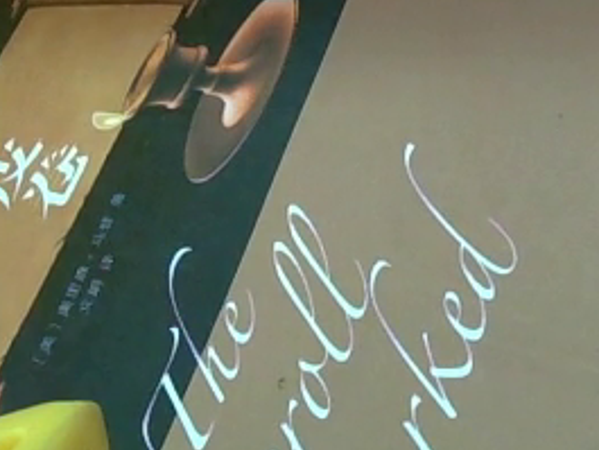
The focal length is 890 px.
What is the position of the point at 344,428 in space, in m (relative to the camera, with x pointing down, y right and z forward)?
(0.026, 0.006, 0.116)

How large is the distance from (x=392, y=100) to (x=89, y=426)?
0.064 m

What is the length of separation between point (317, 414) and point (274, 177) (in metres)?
0.039

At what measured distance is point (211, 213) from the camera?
0.145m

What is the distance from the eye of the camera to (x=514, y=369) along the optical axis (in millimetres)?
104

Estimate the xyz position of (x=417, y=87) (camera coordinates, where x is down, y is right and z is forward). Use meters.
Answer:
(-0.020, 0.017, 0.129)

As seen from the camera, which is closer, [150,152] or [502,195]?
[502,195]

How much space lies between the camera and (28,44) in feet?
0.674

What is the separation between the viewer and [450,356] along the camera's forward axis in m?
0.110

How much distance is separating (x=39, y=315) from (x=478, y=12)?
0.091 meters

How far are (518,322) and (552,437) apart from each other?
0.046 ft

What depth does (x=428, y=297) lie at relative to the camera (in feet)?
0.378

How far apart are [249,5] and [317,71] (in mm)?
27

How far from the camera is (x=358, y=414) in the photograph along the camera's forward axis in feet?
0.379

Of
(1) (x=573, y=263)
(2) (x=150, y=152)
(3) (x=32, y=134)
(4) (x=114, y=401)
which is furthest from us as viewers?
(3) (x=32, y=134)

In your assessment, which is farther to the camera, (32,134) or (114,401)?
(32,134)

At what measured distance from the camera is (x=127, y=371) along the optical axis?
0.142m

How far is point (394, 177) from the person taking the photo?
0.411 ft

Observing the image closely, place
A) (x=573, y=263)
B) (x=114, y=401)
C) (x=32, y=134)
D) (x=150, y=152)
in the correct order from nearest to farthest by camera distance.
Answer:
(x=573, y=263) < (x=114, y=401) < (x=150, y=152) < (x=32, y=134)

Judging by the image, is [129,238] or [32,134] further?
[32,134]

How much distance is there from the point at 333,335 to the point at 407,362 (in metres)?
0.012

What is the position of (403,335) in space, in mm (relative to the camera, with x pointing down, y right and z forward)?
(14, 14, 116)

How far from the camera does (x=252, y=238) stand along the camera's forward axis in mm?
138
